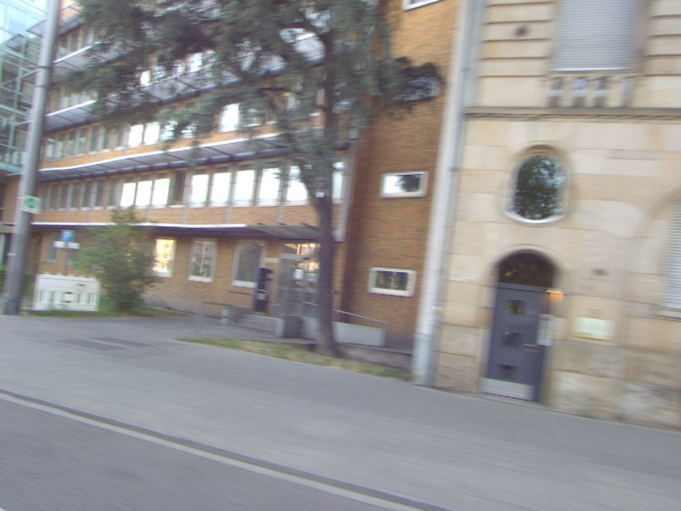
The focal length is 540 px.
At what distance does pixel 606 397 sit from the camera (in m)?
9.80

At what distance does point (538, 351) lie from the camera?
10742 millimetres

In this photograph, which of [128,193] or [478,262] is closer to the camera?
[478,262]

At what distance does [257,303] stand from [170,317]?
321cm

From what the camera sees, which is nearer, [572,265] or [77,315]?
[572,265]

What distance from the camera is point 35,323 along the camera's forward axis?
12.4m

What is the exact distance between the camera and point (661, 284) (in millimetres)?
10094

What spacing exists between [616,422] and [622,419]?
0.67 feet

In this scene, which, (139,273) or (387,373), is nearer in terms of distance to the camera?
(387,373)

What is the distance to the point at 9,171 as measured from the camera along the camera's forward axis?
34847mm

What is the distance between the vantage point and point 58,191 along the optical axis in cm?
3235

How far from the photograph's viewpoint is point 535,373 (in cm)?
1073

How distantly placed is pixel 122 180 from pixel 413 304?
18.3 metres

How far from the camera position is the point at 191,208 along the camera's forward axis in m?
23.6

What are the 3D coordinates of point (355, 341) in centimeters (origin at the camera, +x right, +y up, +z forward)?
(43, -243, 1557)

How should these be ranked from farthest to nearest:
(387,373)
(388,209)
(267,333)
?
(388,209) → (267,333) → (387,373)

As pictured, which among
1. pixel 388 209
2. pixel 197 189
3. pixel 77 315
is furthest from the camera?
pixel 197 189

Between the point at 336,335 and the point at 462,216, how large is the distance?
6.36 metres

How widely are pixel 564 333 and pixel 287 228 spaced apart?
11873 mm

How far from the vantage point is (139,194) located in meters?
26.8

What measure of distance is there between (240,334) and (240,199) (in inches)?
469

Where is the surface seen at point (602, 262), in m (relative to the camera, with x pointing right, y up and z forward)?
(4.83, -0.14, 10.20)

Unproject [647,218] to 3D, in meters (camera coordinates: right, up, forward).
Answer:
(5.61, 0.64, 10.23)
